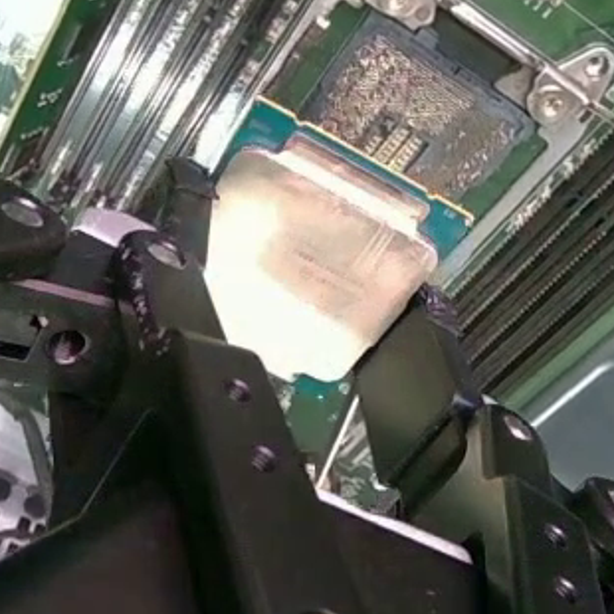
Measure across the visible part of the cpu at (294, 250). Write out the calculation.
Real size: about 4.0 cm
Edge pixels: (215, 204), (400, 311)
Apparent size = sqrt((400 - 215)^2 + (311 - 204)^2) = 214 px
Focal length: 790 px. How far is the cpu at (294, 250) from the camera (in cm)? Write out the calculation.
Distance from the camera = focal length * real size / apparent size = 790 * 4.0 / 214 = 14.8 cm
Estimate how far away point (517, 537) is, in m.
0.090
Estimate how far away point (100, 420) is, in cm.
10.6
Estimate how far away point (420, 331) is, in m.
0.142
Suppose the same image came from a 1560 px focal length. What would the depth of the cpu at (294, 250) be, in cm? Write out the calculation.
Distance from the camera = focal length * real size / apparent size = 1560 * 4.0 / 214 = 29.2 cm
